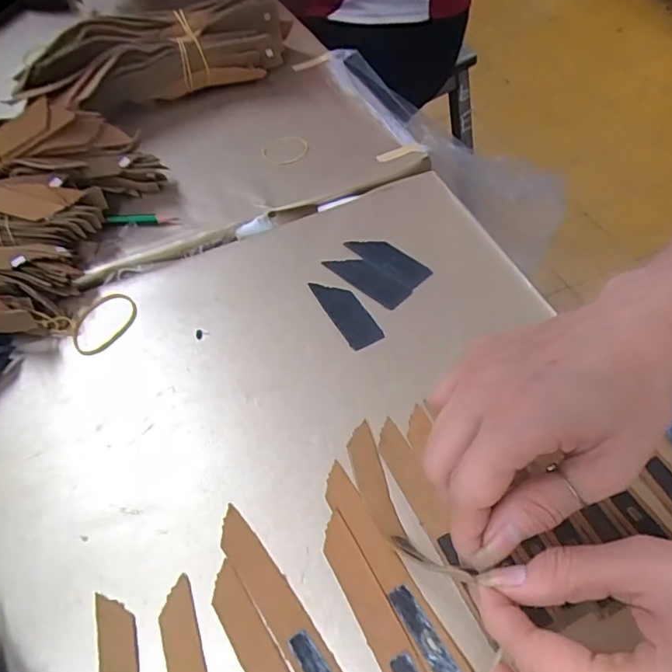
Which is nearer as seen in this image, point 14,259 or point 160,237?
point 14,259

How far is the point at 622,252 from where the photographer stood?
51.05 inches

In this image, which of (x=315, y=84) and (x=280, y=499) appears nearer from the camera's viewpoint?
(x=280, y=499)

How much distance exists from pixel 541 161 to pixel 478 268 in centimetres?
138.1

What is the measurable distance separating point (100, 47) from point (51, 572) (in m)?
0.420

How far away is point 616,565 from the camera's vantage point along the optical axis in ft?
0.600

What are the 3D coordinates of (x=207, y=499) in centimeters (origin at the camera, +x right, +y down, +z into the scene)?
(-6.8, 8.7, 28.9)

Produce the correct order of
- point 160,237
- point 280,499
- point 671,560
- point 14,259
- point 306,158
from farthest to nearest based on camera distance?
point 306,158
point 160,237
point 14,259
point 280,499
point 671,560

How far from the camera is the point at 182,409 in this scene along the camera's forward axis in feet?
1.074

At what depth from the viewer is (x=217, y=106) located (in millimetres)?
536

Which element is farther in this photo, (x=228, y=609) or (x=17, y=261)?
(x=17, y=261)

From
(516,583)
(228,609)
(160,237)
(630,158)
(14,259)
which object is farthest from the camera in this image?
(630,158)

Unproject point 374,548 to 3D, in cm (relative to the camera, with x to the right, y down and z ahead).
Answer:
(1.9, 10.3, 25.9)

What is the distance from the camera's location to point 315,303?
1.208ft

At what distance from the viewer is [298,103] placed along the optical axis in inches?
20.68

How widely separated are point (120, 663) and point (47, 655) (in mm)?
37

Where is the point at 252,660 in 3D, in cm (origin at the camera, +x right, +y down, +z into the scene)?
(-3.7, 14.4, 23.8)

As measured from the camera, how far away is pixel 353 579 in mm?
255

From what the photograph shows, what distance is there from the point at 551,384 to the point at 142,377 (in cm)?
24.8

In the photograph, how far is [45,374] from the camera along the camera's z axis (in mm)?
356

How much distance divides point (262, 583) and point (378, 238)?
0.806 feet

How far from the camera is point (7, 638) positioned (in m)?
0.256

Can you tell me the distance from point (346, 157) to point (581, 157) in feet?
4.581
